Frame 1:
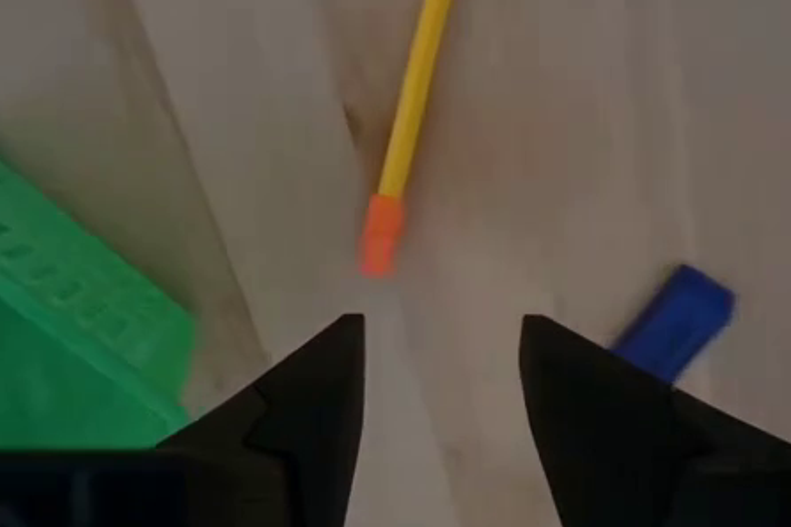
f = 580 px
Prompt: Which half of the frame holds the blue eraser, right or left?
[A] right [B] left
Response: [A]

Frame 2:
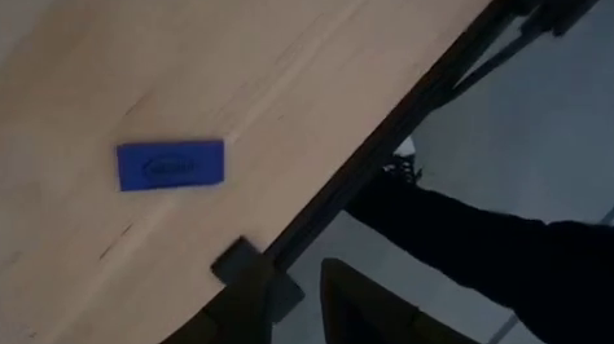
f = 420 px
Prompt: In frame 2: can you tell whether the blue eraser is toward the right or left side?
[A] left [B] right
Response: [A]

